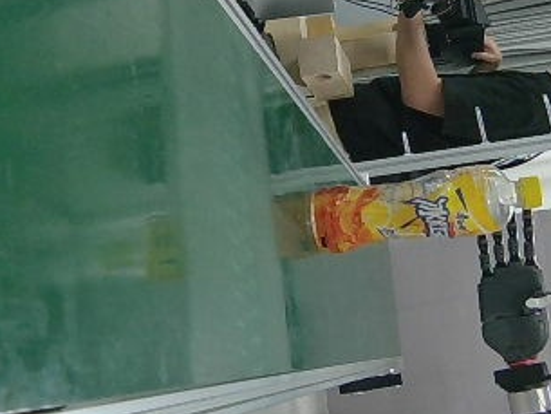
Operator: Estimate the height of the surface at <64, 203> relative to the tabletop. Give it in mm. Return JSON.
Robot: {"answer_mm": 0}
